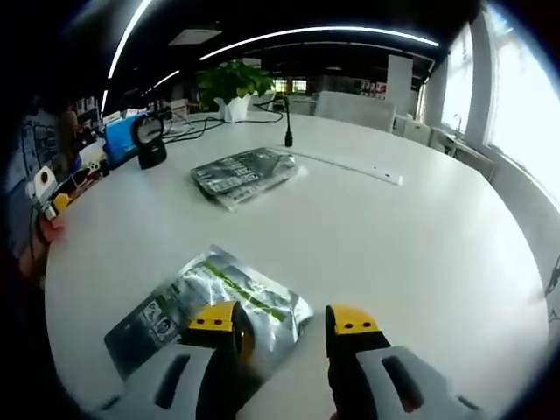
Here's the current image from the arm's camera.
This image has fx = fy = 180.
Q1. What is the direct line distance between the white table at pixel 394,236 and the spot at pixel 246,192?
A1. about 7.4 in

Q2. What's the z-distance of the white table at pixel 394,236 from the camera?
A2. about 7.3 in

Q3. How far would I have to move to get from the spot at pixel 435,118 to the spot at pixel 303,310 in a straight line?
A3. about 179.5 in

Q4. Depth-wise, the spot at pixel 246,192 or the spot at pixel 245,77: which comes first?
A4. the spot at pixel 246,192

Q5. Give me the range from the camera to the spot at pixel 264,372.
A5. about 3.3 in

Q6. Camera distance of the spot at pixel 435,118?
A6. about 105.6 in

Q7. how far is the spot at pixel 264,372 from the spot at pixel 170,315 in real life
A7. about 3.2 in

